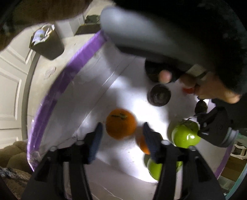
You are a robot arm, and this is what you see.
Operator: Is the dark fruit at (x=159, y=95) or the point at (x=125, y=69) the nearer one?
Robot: the dark fruit at (x=159, y=95)
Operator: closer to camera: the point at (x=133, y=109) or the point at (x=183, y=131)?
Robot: the point at (x=183, y=131)
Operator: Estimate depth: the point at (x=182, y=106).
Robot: 15.4 cm
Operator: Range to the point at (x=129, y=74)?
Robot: 17.0 cm
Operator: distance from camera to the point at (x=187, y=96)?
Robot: 15.6 cm
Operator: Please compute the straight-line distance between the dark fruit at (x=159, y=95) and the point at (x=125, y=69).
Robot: 8.1 cm
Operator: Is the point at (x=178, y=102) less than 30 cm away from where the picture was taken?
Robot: yes
